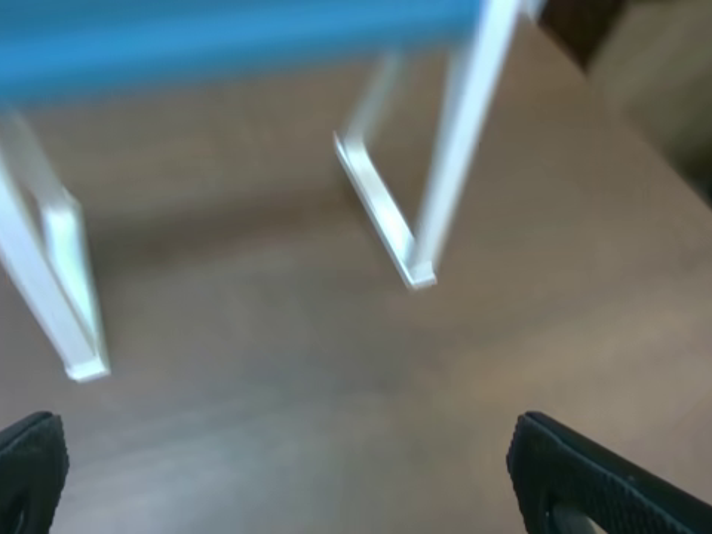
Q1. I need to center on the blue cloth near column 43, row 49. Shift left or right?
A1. Left

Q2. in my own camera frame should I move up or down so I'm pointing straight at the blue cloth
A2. Up

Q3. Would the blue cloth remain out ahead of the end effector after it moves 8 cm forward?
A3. Yes

